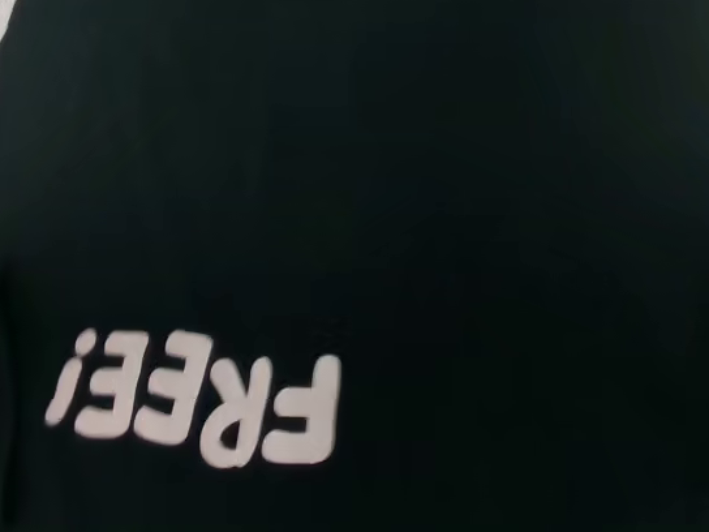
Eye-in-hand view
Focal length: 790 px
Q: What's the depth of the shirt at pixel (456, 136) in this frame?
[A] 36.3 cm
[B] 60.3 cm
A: A
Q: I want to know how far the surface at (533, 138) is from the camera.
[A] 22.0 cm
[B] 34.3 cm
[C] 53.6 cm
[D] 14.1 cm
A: B
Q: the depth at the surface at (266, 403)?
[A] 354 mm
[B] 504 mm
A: A
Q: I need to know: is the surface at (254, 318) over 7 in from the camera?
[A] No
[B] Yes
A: B
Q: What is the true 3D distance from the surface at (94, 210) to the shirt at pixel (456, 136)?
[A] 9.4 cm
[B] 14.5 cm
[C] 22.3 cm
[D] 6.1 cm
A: C
